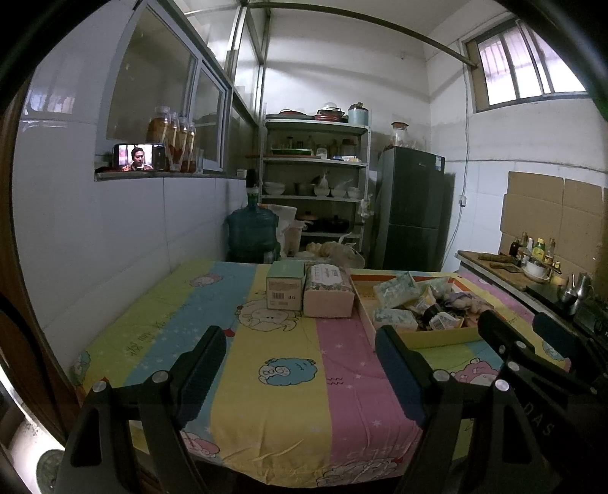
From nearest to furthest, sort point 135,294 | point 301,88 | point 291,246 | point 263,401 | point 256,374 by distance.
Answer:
point 263,401, point 256,374, point 135,294, point 291,246, point 301,88

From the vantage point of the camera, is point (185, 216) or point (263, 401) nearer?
point (263, 401)

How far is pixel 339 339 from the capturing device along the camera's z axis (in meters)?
0.34

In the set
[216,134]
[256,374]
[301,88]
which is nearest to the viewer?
[256,374]

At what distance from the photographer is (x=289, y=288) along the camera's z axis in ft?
1.34

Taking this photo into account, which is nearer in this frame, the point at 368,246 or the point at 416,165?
the point at 416,165

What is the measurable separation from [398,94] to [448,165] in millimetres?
1047

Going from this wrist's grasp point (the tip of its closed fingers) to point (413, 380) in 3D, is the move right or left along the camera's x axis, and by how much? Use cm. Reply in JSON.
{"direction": "right", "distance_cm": 4.2}

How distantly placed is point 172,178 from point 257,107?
2.05 meters

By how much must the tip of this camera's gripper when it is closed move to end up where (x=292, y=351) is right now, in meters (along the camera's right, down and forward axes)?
(-0.012, 0.088, 0.186)

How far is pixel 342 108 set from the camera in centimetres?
210.1

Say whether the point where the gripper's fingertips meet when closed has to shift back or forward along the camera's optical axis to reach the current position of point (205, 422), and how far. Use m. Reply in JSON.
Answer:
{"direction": "forward", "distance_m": 0.060}

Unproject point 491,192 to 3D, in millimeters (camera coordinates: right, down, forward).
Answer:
(1569, -597, 1374)

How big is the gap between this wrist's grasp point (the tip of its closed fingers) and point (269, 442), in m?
0.16

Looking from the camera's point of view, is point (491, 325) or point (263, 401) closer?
point (491, 325)

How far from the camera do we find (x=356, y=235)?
2.19m

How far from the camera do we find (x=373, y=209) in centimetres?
235.4

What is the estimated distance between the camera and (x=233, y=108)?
1387 mm

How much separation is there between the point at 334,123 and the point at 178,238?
1.84m

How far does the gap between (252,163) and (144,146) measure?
5.609 feet

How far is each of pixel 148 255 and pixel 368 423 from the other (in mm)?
558

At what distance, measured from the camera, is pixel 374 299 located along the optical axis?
0.47 metres

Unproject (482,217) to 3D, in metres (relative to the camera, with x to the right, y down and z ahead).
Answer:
(1.560, -0.414, 1.534)

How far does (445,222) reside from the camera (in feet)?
6.74

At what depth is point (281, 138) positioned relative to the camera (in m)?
2.16

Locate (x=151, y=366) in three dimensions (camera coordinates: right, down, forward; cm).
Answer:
(-20.6, 13.9, 24.8)

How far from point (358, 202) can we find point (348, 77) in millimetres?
1550
